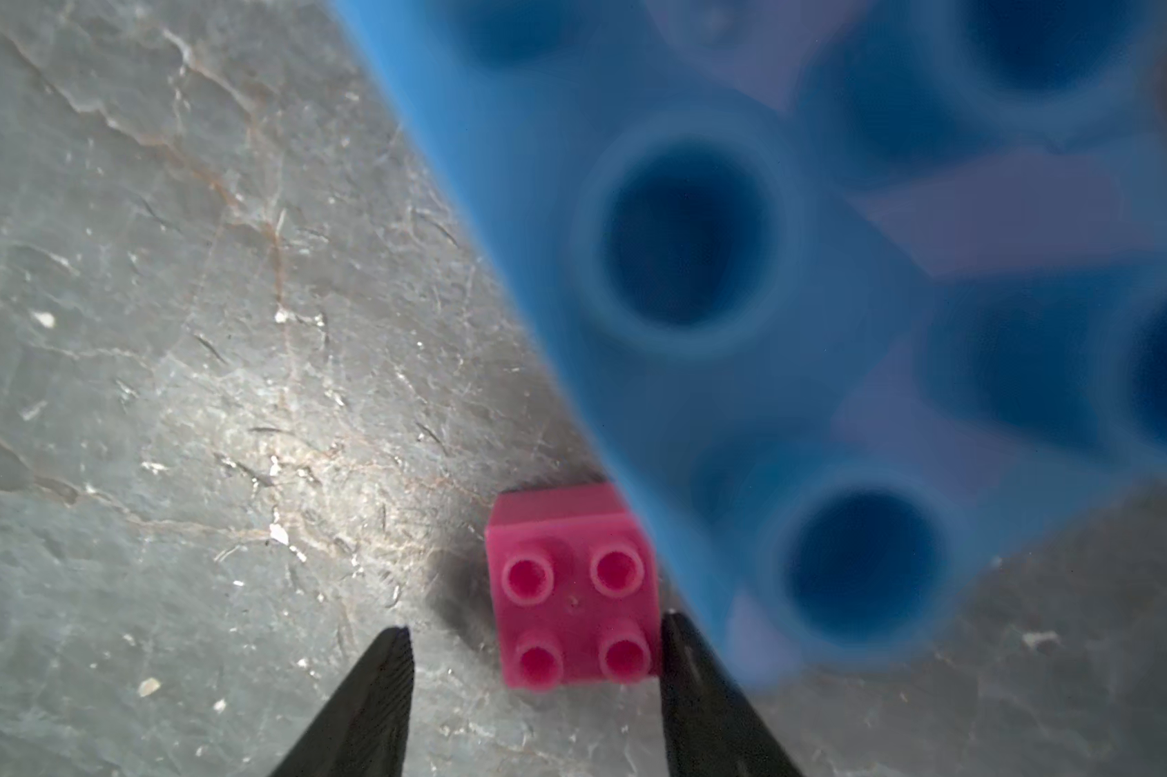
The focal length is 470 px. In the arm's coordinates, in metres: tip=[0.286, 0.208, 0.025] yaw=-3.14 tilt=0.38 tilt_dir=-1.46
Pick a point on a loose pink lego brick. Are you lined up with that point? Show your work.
Loose pink lego brick: at (571, 584)
Going straight down, the gripper lands at: (527, 666)
Offset right in the picture ≈ 0.009 m
Offset up in the picture ≈ 0.019 m
Picture right, in the arm's axes = (cos(yaw), sin(yaw)) = (cos(-3.14), sin(-3.14)) = (-1.000, -0.002)
Picture up, in the arm's axes = (-sin(yaw), cos(yaw)) = (0.002, -1.000)
Move = offset right × picture right + offset up × picture up = 0.009 × (-1.000, -0.002) + 0.019 × (0.002, -1.000) = (-0.009, -0.019) m
Goal = tip + move = (0.286, 0.208) + (-0.009, -0.019) = (0.277, 0.189) m
Length of the move = √((-0.009)² + (-0.019)²) = 0.021 m
Lined up (within 0.02 m)? 0.021 ≥ 0.02, so no
